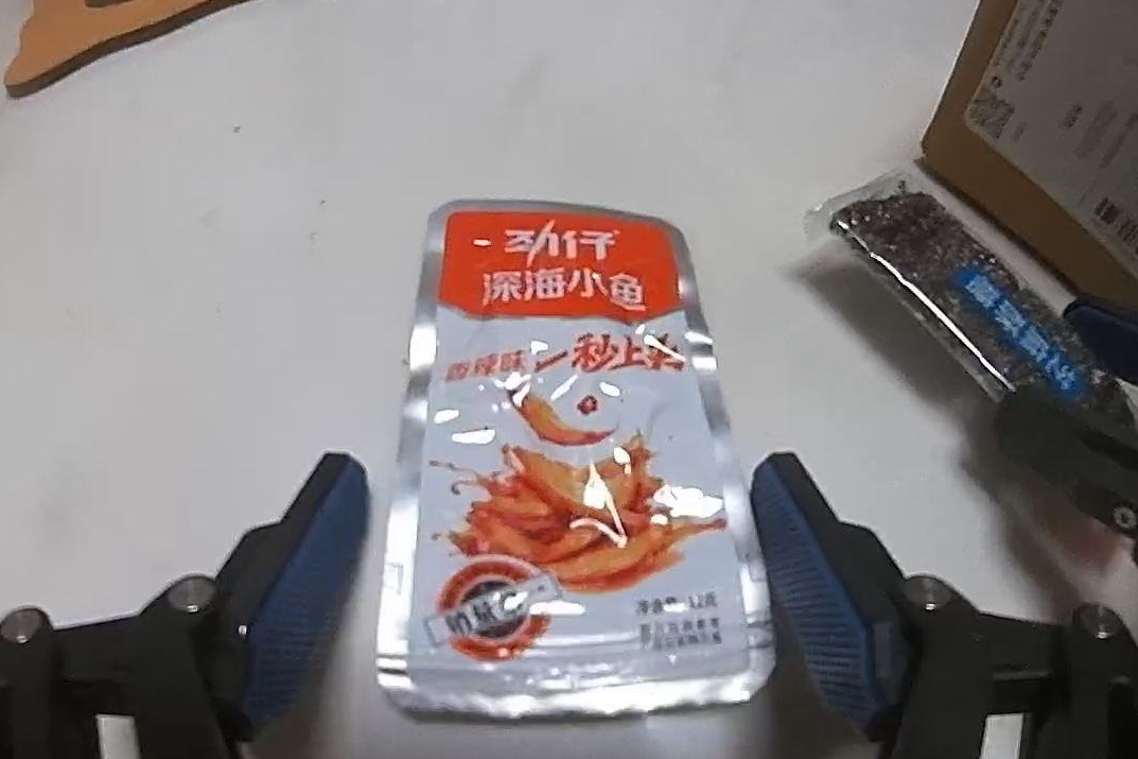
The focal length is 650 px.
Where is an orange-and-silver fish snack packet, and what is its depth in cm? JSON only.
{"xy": [569, 476], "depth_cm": 12.3}
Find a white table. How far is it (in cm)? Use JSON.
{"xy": [192, 208], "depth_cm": 17.8}
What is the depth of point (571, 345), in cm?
14.3
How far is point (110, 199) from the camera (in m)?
0.180
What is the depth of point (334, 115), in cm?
21.1
